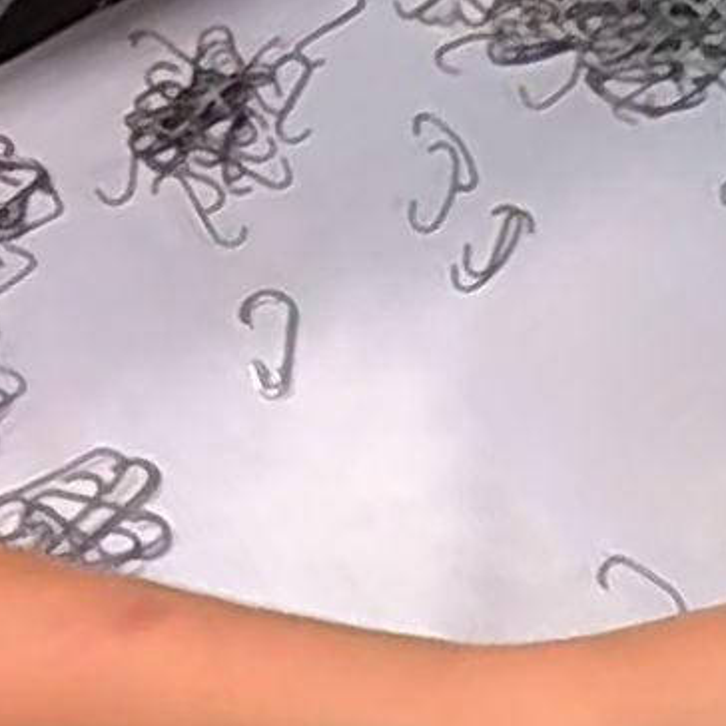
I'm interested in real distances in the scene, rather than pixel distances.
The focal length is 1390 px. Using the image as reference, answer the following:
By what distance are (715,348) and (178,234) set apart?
17.8 cm

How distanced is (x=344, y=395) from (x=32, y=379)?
0.315ft

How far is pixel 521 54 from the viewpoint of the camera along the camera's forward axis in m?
0.499

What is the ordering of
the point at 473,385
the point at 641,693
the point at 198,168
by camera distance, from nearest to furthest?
1. the point at 641,693
2. the point at 473,385
3. the point at 198,168

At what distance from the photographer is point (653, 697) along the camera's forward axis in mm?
193

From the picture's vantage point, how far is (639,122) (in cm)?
48.7

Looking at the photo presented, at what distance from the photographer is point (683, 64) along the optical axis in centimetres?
49.5

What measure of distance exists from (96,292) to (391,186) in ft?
0.338

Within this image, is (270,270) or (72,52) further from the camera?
(72,52)

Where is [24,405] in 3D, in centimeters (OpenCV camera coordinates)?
(-10.3, 1.4, 43.1)

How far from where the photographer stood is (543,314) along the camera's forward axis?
17.64 inches

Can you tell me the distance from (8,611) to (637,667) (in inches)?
4.42

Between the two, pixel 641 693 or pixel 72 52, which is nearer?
pixel 641 693

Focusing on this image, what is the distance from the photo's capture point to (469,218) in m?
0.466

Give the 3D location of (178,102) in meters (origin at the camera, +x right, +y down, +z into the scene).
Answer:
(-0.062, -0.088, 0.483)

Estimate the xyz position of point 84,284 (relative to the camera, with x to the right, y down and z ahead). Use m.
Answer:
(-0.089, -0.025, 0.453)

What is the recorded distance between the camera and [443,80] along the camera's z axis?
1.615ft

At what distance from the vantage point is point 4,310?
0.449 m

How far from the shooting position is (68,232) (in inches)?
18.29

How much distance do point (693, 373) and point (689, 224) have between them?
0.186 feet

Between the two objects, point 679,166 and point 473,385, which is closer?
point 473,385

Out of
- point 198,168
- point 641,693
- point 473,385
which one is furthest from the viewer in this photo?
point 198,168
